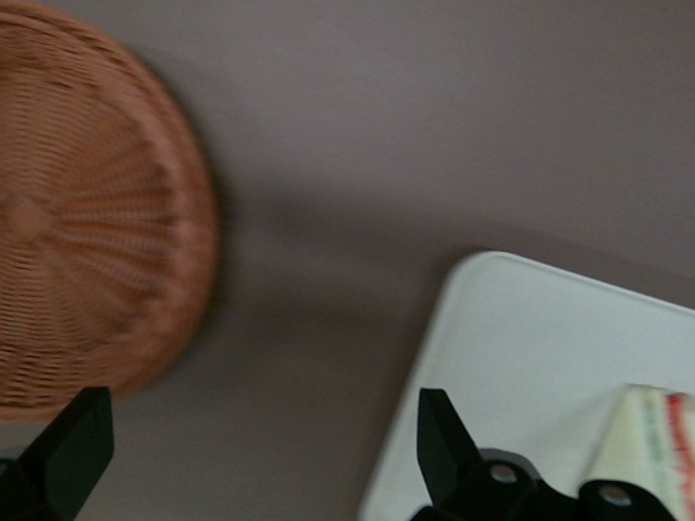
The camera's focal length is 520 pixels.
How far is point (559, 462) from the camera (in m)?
0.401
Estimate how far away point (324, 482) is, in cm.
42.3
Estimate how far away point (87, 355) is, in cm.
40.1
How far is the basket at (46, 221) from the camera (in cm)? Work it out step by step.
Actual size ≈ 28.0 cm
Opposite edges: (46, 7), (46, 418)
Size in pixels = 418 - 7 = 411 px
Depth = focal length × actual size / size in pixels = 520 × 28.0 / 411 = 35.4 cm
